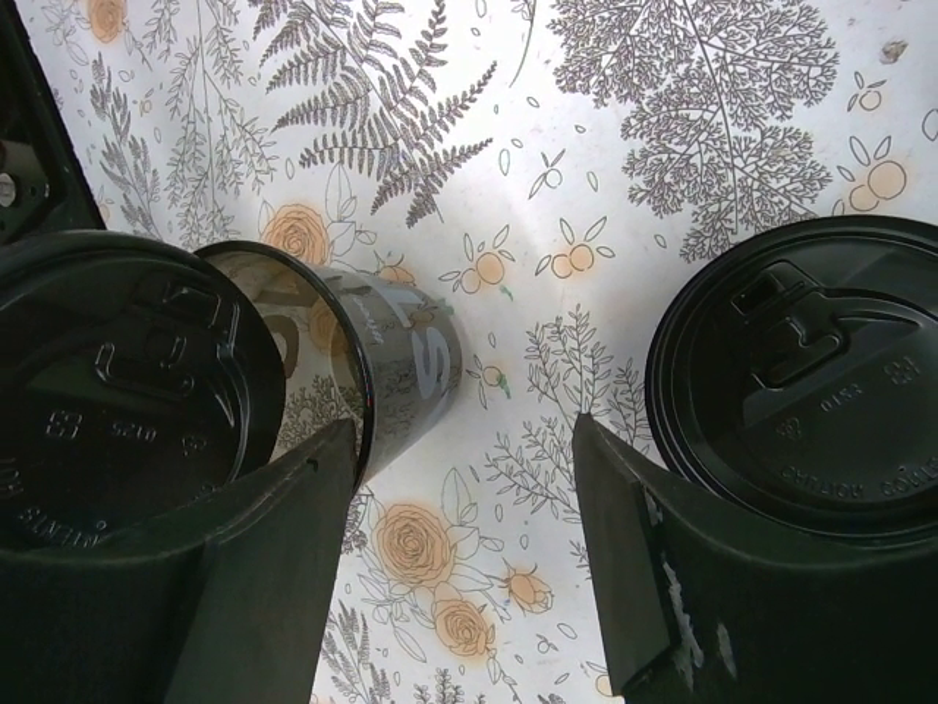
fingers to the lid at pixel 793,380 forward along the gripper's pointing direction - 1.6 cm
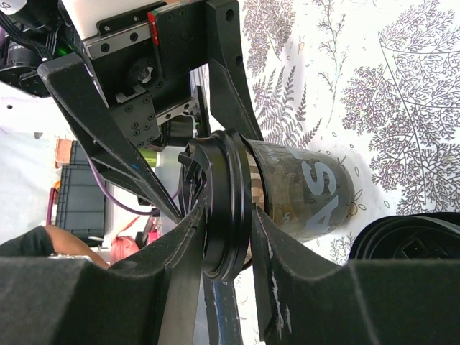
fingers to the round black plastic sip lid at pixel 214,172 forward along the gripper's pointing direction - 1.0 cm
